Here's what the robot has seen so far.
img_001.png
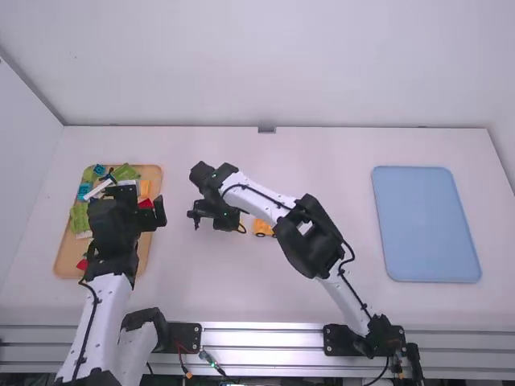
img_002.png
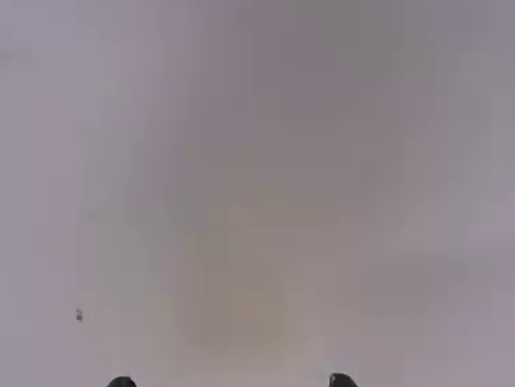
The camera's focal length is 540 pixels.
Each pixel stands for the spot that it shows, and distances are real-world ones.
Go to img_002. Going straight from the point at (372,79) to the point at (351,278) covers 1.9 inches.
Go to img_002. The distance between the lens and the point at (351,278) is 5.4 inches.
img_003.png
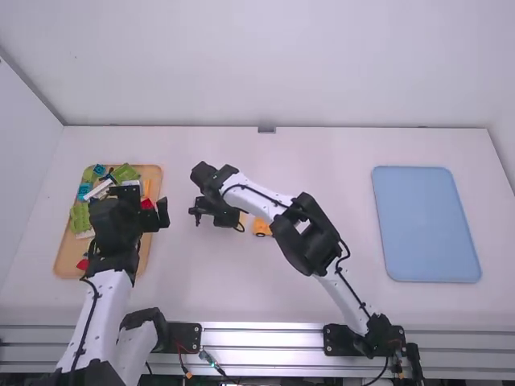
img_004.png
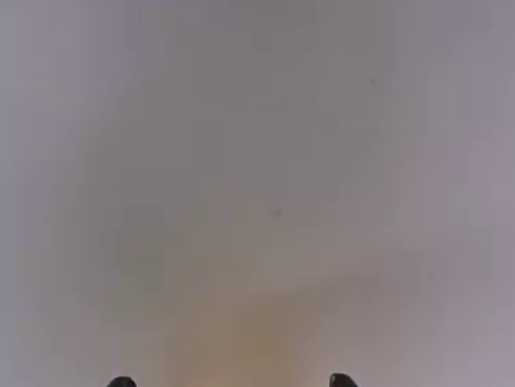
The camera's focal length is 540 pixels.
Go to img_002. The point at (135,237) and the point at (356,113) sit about 2.4 inches from each other.
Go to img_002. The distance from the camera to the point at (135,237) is 5.2 inches.
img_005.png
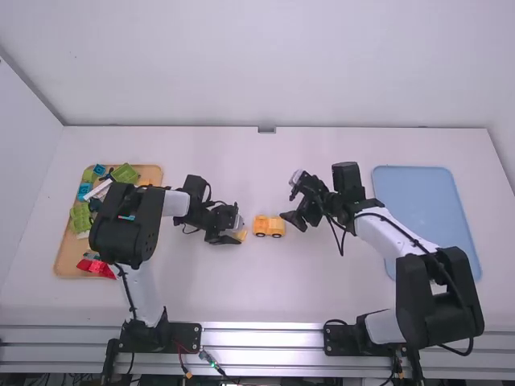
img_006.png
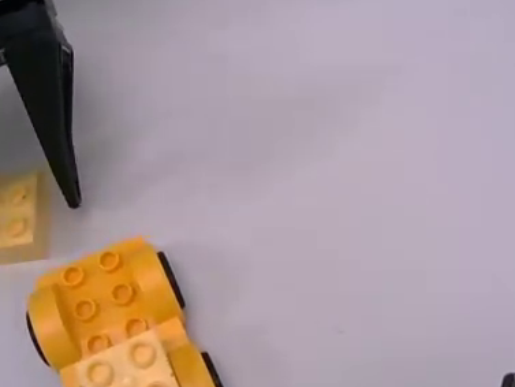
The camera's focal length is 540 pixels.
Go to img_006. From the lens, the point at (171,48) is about 12.3 inches away.
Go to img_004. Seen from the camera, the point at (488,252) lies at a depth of 4.5 inches.
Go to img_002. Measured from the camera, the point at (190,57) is 4.6 inches away.
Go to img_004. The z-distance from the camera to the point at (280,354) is 4.7 inches.
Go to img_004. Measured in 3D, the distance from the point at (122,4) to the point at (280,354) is 3.1 inches.
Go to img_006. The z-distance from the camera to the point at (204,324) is 9.2 inches.
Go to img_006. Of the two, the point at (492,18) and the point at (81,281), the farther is the point at (492,18).
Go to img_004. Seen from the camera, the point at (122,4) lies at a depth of 3.6 inches.
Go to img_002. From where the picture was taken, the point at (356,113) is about 4.8 inches away.
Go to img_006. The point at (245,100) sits 11.6 inches from the camera.
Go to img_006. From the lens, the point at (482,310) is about 9.4 inches away.
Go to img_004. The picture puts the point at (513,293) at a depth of 4.7 inches.
